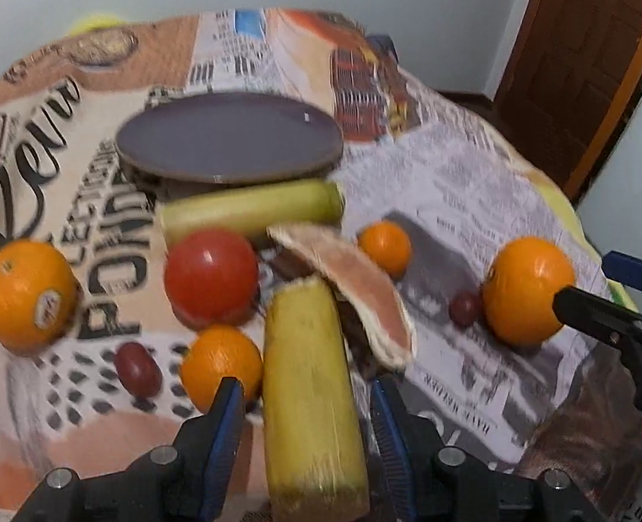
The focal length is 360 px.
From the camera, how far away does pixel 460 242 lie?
257mm

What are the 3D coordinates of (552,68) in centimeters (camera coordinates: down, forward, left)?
(-108.9, 148.9, -126.7)

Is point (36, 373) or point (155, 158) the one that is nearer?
point (36, 373)

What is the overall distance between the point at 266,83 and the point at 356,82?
115 mm

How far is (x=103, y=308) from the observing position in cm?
17.5

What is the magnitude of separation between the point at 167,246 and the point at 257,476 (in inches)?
5.12

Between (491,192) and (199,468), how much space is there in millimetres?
326

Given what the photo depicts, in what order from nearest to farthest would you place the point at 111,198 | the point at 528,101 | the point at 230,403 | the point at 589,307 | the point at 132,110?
the point at 230,403 < the point at 589,307 < the point at 111,198 < the point at 132,110 < the point at 528,101

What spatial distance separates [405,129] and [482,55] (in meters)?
1.979

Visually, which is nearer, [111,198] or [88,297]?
[88,297]

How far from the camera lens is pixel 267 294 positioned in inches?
7.71

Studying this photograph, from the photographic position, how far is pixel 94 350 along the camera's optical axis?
0.157m

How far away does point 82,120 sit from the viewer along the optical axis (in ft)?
1.006

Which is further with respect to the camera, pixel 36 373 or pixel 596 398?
pixel 596 398

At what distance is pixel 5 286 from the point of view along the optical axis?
0.429 feet

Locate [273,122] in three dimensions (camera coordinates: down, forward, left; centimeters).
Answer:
(-13.0, 32.1, 4.3)

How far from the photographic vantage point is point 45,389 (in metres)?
0.136

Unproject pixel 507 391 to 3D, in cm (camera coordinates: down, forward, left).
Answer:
(7.0, 17.4, -10.5)

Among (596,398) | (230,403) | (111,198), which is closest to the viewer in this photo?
(230,403)

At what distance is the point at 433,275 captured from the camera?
23.0 centimetres

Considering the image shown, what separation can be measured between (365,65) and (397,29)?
130.8 centimetres

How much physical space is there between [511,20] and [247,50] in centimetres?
201.4

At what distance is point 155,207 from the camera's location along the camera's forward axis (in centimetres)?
23.2
